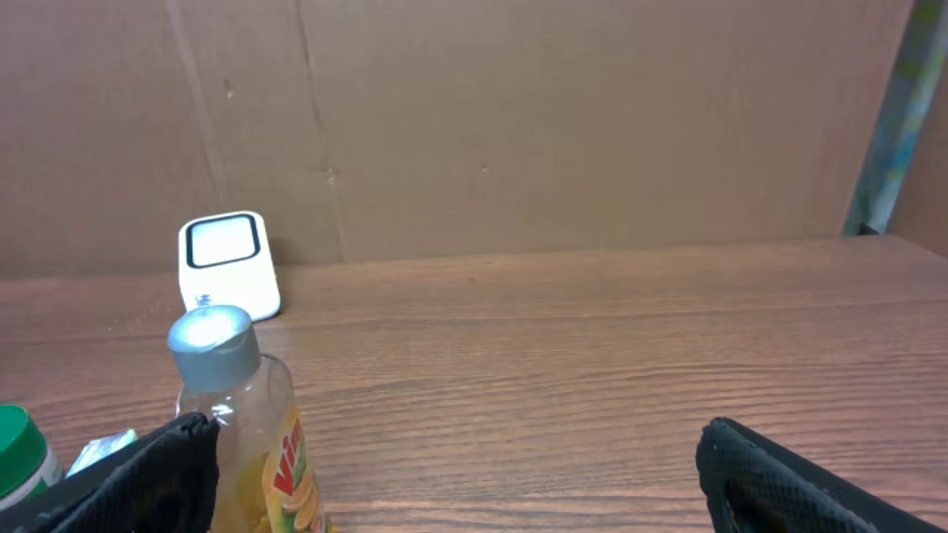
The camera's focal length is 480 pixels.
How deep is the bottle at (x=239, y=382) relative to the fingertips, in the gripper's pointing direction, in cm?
8.0 cm
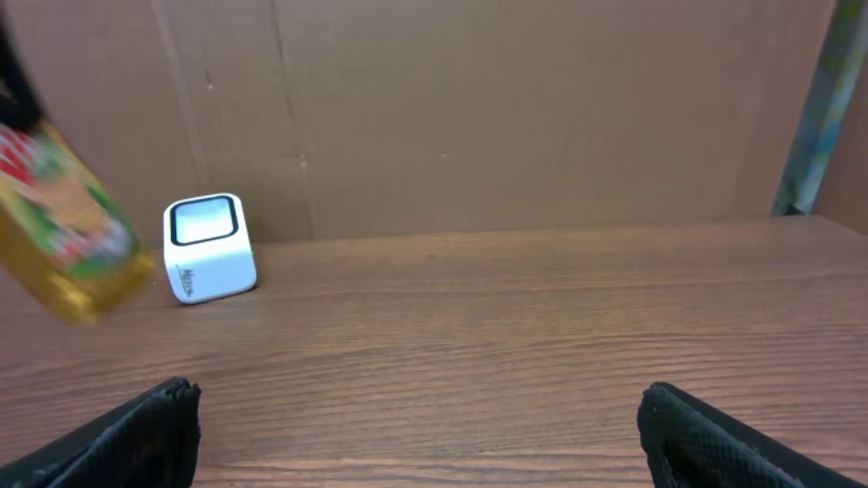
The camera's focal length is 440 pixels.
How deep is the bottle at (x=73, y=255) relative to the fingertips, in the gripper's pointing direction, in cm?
13.5 cm
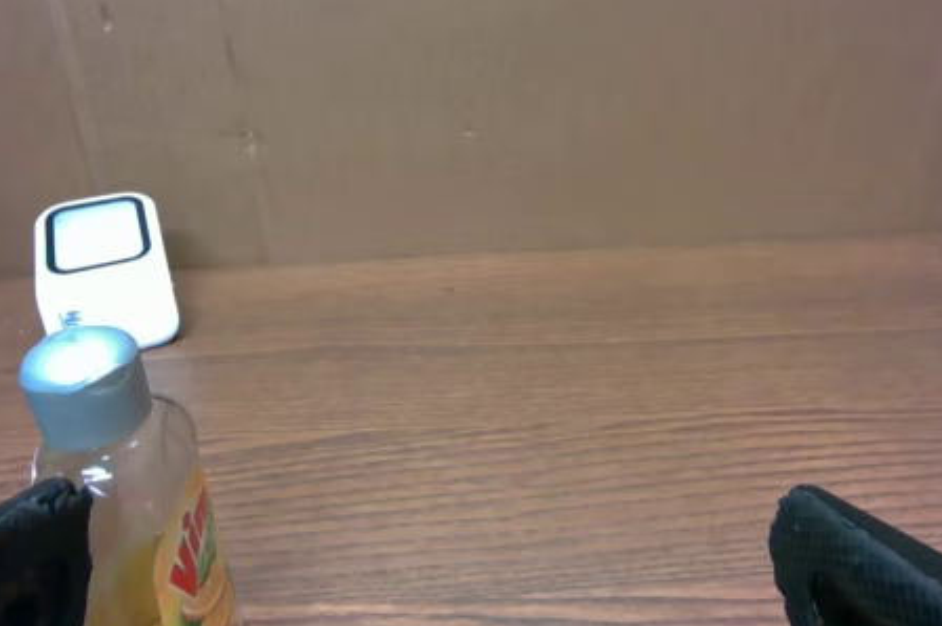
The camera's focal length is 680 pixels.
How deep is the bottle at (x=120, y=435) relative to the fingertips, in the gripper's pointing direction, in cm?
8.0 cm
